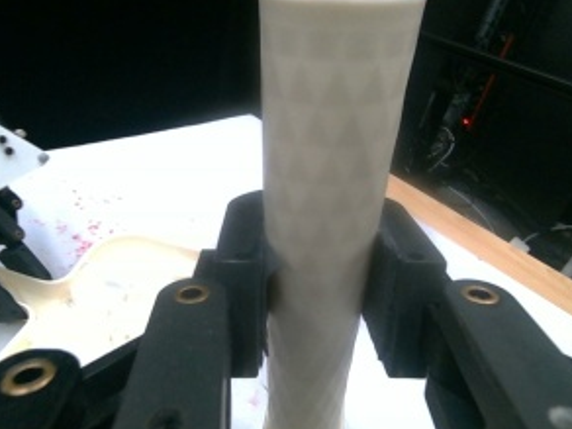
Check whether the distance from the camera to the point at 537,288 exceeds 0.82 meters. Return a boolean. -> false
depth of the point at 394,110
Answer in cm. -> 7.3 centimeters
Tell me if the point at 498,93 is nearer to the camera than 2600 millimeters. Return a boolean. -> true
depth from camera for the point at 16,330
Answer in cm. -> 28.8 centimeters
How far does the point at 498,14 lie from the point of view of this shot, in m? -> 1.760 meters
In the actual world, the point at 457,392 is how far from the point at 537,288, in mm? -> 460 millimeters
